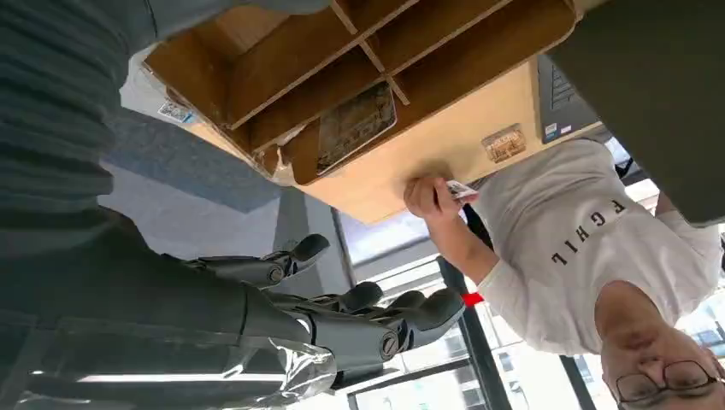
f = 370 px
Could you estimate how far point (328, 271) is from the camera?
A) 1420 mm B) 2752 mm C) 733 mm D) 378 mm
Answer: A
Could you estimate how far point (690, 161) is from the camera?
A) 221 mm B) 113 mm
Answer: A
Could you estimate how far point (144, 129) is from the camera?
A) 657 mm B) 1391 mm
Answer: B
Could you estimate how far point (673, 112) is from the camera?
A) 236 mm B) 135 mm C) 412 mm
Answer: A
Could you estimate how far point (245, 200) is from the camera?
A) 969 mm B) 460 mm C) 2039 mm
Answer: C
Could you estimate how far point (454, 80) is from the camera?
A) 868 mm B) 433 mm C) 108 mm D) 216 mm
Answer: D
